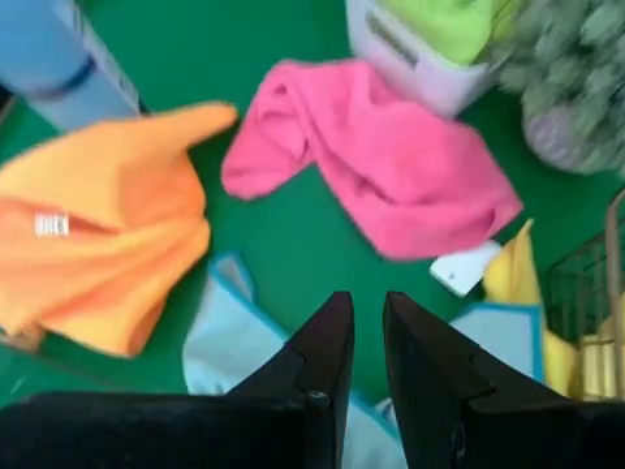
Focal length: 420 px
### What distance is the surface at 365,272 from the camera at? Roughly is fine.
about 33 cm

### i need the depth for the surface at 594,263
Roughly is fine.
about 31 cm

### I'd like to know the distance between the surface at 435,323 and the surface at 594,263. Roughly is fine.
about 30 cm

